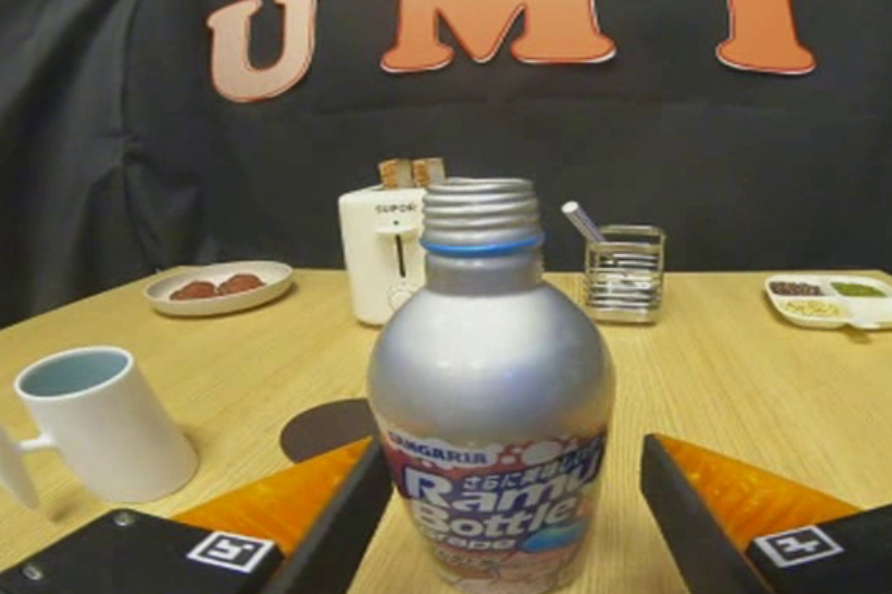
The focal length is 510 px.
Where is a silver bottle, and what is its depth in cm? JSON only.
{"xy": [490, 367], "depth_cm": 12.1}
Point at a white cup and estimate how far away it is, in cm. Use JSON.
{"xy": [116, 437], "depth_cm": 19.1}
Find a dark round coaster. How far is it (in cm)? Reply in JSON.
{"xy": [337, 421], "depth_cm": 32.2}
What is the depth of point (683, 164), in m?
0.72
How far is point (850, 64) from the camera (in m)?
0.61
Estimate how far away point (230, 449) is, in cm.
28.8
